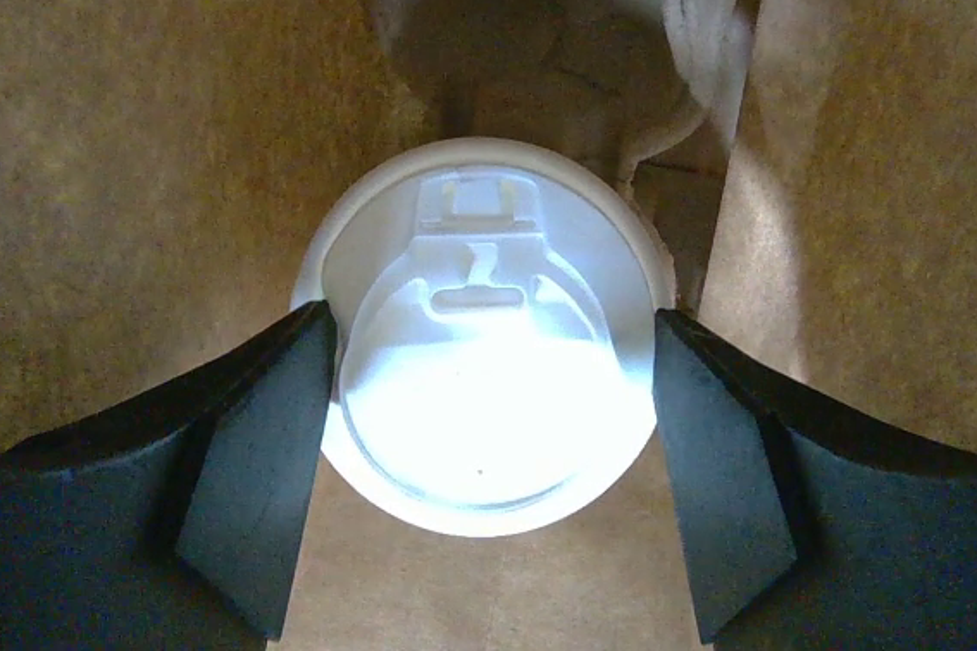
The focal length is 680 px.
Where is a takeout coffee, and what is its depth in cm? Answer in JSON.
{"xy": [481, 376], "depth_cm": 12.9}
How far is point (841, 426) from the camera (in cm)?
7.8
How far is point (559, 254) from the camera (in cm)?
12.9
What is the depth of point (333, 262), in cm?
12.8
